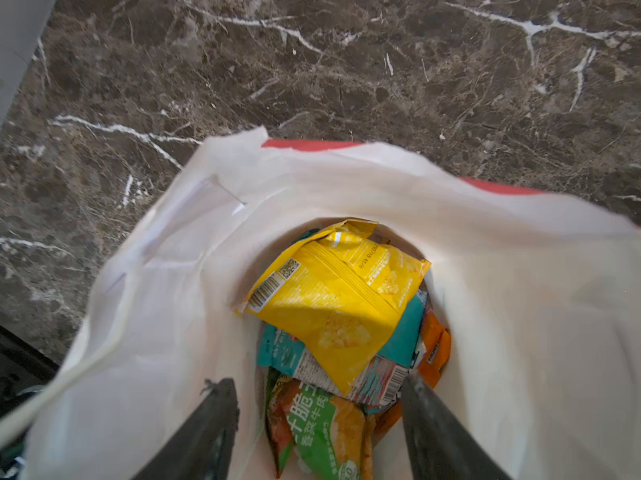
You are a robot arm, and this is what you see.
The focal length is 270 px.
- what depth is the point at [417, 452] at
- Depth: 8.2 centimetres.
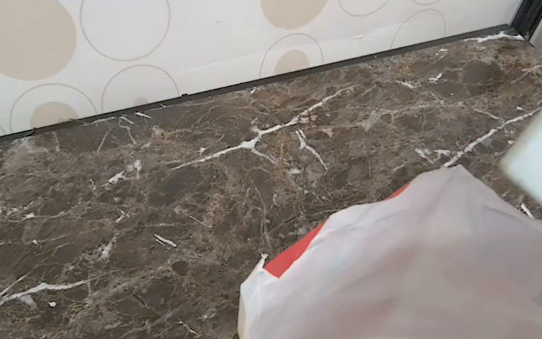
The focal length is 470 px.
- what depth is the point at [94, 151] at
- Depth: 54.7 centimetres.
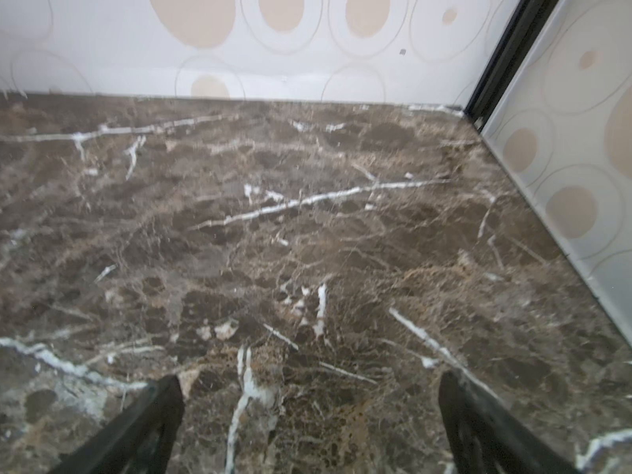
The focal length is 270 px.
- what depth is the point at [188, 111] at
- Depth: 34.8 centimetres.
